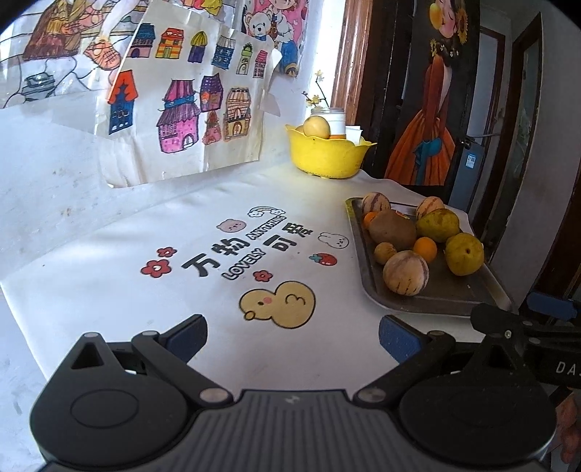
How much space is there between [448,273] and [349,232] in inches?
5.81

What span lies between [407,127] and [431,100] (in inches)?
8.38

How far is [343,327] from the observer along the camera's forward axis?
0.212m

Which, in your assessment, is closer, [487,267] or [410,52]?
[487,267]

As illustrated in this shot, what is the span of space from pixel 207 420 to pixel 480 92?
8.865 ft

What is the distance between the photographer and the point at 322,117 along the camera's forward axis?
504 millimetres

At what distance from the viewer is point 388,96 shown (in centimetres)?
77.8

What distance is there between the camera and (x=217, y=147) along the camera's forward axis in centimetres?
42.3

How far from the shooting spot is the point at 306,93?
0.589 m

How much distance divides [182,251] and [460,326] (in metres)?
0.296

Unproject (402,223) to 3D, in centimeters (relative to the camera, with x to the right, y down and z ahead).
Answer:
(13.7, -3.7, 31.7)

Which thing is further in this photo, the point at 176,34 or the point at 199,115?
the point at 199,115

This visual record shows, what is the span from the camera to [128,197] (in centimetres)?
31.0

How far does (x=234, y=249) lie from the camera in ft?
0.952

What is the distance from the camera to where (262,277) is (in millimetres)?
254

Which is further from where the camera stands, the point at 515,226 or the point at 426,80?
the point at 515,226

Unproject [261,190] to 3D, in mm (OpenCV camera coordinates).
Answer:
(-55, -111, 473)
